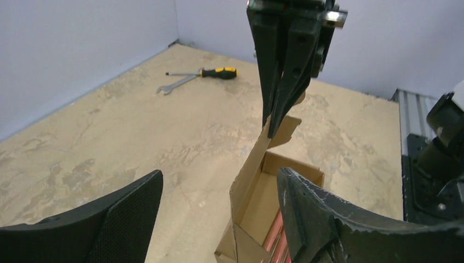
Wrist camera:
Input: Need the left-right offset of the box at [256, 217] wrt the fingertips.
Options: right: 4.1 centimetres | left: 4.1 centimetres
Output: right: 4.1 centimetres
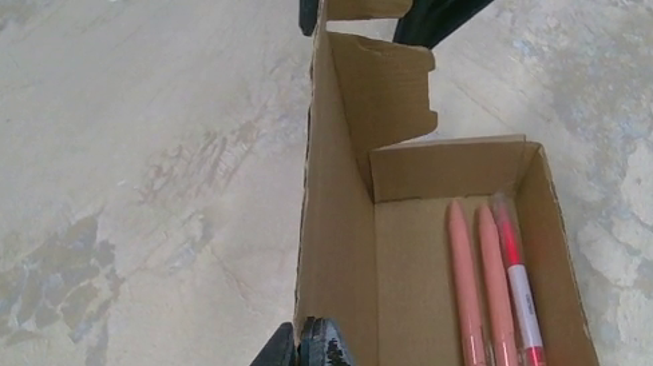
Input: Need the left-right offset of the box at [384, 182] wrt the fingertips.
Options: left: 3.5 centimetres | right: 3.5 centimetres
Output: right: 3.5 centimetres
